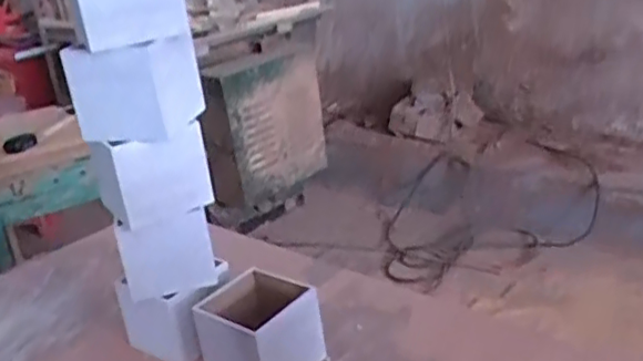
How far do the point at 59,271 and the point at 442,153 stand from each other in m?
1.86

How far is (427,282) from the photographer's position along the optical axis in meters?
2.44

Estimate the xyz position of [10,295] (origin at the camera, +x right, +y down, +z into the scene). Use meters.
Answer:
(-0.519, 0.191, 1.147)

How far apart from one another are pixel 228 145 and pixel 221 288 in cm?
186.8

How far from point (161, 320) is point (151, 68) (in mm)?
338

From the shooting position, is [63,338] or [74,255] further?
[74,255]

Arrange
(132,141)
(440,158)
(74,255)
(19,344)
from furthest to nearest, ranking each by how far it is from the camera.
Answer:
(440,158) > (74,255) > (19,344) > (132,141)

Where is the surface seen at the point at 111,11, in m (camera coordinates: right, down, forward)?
(-0.228, -0.184, 0.746)

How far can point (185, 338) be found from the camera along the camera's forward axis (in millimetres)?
913

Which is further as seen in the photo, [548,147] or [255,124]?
[255,124]

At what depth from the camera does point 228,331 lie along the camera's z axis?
816 mm

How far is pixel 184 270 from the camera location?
880mm

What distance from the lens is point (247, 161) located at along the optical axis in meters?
2.77

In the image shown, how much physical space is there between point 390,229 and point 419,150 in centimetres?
41.0

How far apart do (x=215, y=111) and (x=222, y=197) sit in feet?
1.29

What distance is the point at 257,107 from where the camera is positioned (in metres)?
2.87

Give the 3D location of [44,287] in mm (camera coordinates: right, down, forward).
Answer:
(-463, 179, 1151)

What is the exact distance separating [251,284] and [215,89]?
187.0 cm

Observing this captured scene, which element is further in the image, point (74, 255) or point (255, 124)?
point (255, 124)

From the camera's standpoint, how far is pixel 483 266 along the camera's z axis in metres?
2.23

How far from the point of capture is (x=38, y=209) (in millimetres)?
1848

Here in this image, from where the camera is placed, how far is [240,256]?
1.12 m

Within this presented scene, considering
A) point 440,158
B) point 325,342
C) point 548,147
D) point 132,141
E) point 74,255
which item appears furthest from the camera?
point 440,158
